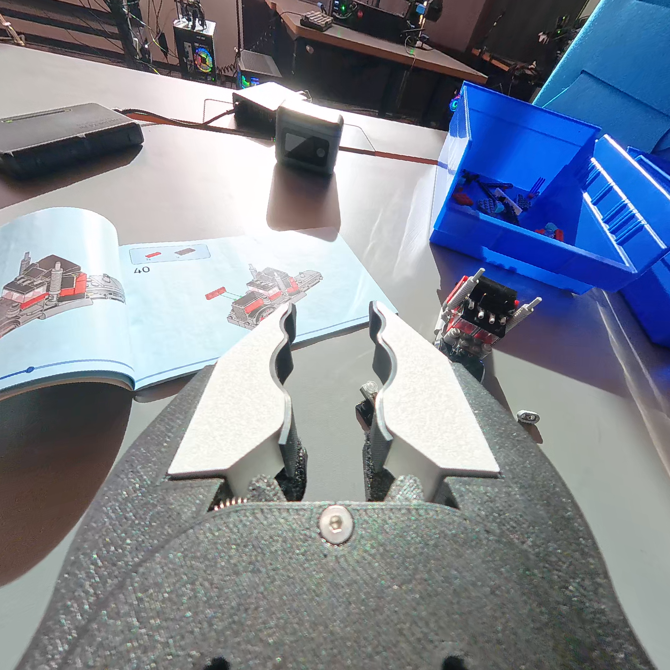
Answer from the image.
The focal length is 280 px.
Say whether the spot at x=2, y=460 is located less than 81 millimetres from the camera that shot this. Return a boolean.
false

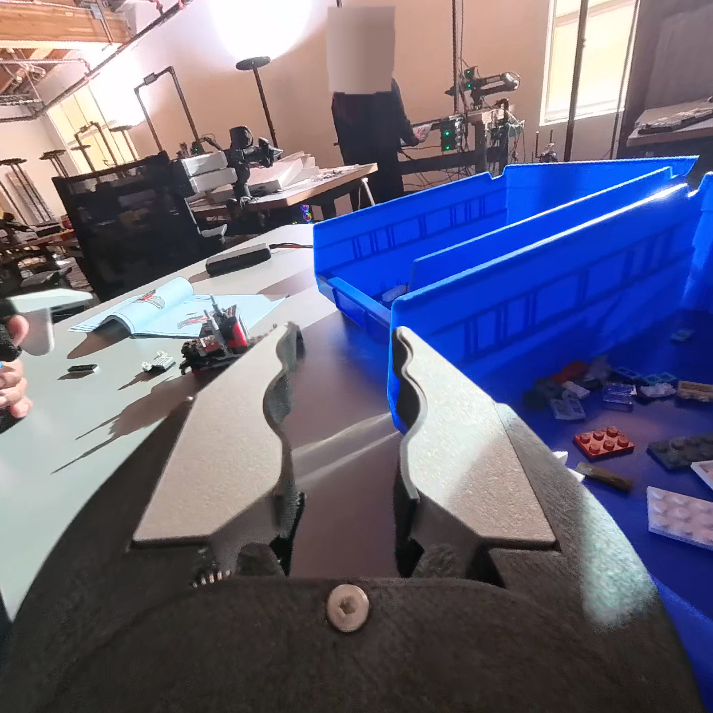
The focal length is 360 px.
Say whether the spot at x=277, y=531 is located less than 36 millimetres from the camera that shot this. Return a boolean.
false

